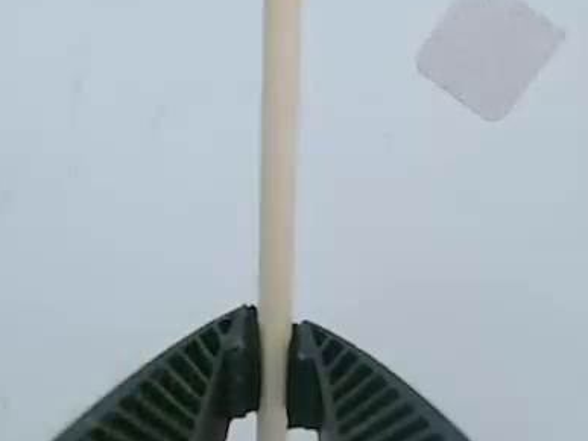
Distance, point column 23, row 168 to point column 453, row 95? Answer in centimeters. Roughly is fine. About 24cm.
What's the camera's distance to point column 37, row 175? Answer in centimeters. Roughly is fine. 38cm.
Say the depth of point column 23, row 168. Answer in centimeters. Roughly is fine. The depth is 38cm.
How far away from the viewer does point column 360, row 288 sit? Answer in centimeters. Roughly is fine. The camera is 38cm from point column 360, row 288.
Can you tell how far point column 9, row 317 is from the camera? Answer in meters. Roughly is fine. It's 0.40m away.
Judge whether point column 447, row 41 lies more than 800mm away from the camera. No
